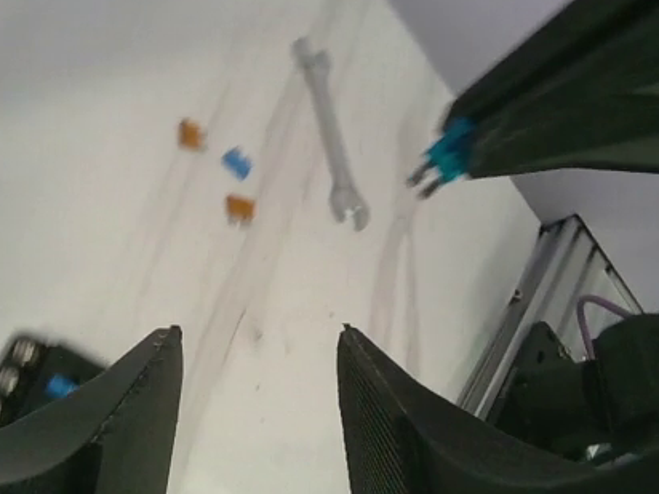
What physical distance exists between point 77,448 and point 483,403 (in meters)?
0.46

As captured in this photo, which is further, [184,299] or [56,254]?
[184,299]

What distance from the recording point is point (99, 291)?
0.31 m

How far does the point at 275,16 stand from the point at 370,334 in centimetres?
27.2

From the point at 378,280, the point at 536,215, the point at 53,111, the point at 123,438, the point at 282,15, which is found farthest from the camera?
the point at 536,215

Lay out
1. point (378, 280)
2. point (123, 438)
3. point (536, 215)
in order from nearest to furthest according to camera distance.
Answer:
point (123, 438) < point (378, 280) < point (536, 215)

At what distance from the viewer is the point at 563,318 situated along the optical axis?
2.116ft

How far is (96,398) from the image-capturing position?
9.5cm

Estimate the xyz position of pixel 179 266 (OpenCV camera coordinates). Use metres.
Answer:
(-0.086, 0.011, 0.352)

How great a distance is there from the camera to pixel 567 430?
48.9cm

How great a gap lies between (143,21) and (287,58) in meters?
0.13

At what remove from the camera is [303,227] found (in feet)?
1.43

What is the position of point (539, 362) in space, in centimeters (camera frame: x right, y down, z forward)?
(18.1, 10.1, 56.4)

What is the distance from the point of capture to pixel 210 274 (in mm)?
365

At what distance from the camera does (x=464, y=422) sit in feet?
0.30

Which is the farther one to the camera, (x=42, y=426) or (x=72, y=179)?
(x=72, y=179)

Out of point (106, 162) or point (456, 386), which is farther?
point (456, 386)

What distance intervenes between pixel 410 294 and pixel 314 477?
0.581 ft

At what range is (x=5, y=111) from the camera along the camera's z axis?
314 millimetres

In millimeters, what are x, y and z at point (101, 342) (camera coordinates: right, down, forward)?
(-114, 48, 301)

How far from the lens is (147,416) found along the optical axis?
0.10 m

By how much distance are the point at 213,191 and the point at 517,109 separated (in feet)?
0.90

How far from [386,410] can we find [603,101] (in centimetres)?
8.7
